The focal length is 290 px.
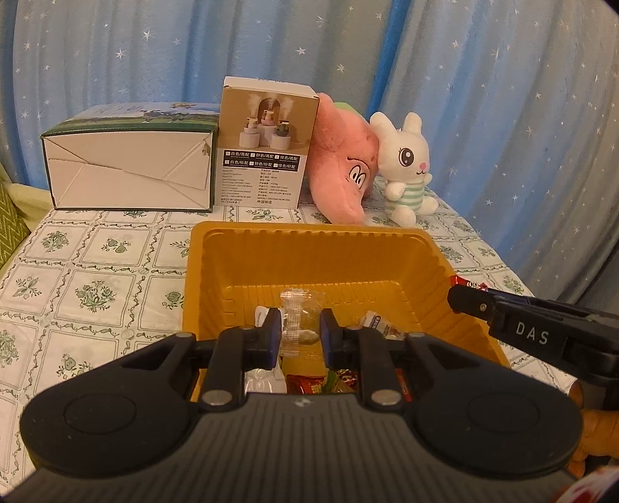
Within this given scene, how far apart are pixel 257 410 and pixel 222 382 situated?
0.049 ft

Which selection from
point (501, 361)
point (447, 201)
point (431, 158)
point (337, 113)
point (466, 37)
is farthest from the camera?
point (447, 201)

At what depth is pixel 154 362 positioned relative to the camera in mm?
76

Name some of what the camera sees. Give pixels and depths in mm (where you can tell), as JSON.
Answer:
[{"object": "yellow plastic tray", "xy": [309, 248], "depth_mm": 302}, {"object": "pink plush", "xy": [344, 170], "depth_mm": 435}, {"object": "humidifier box", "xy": [267, 147], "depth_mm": 391}, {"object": "clear-wrapped snack", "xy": [297, 321]}, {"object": "red wrapper", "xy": [470, 283]}, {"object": "white rabbit plush", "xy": [406, 170], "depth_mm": 430}]

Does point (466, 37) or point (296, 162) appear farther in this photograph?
point (466, 37)

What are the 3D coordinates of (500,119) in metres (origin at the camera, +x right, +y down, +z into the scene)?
(0.551, -0.349, 0.609)

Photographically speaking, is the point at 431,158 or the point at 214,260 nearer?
the point at 214,260

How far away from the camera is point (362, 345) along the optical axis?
0.088 metres

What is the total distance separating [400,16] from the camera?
449 mm

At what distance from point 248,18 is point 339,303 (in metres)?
0.621

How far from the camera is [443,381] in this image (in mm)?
61

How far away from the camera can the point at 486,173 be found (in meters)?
0.713

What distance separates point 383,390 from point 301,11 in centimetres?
70.0

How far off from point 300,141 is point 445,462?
40.7 centimetres

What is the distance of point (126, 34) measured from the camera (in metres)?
0.478

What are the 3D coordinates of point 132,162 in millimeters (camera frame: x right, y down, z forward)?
(-233, -113, 335)

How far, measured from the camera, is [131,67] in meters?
0.536

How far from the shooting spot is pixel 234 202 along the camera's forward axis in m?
0.434
